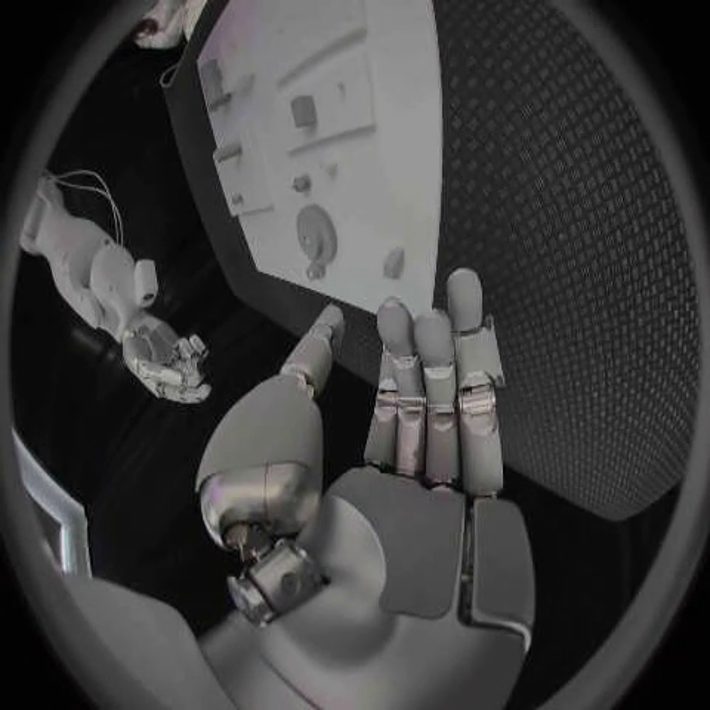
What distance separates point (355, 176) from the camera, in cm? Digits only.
15.9
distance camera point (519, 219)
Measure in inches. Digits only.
4.0
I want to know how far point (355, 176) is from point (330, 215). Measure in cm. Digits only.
5.2
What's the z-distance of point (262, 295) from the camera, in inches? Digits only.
19.6
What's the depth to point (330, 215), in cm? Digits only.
20.3
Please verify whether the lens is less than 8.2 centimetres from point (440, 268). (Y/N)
N
